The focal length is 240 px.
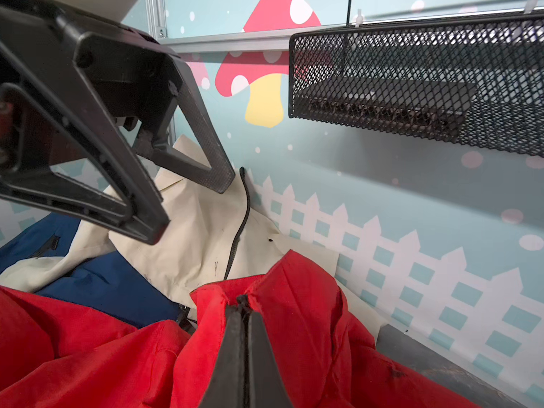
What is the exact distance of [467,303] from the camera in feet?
1.41

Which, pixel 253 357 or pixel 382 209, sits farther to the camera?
pixel 382 209

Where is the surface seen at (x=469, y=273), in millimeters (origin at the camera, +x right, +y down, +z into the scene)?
(304, 100, 412)

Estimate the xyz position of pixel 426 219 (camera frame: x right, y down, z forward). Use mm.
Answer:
(248, 22, 423)

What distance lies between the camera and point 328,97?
26.5 cm

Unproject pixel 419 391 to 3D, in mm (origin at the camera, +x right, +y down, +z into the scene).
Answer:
(130, 156, 236)

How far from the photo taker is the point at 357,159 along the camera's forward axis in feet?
1.49

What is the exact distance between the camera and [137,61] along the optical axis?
0.12 meters

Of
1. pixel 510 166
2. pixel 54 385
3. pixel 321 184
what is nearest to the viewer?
pixel 54 385

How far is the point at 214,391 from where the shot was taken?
0.199 ft

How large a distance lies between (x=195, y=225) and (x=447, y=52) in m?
0.39

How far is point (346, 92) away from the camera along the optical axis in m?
0.25

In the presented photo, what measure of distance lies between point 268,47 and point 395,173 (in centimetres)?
31.1

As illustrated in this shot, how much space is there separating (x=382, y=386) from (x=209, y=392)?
0.24 m

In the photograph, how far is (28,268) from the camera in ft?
1.13

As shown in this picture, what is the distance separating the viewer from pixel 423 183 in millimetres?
407

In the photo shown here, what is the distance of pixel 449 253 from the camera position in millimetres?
419

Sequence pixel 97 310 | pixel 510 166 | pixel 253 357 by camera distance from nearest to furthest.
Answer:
pixel 253 357
pixel 97 310
pixel 510 166

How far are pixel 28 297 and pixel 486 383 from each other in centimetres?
63.7

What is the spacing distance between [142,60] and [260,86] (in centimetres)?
42.9

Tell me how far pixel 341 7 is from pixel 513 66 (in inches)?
11.71

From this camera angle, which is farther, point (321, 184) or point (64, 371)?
point (321, 184)

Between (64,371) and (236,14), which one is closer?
(64,371)
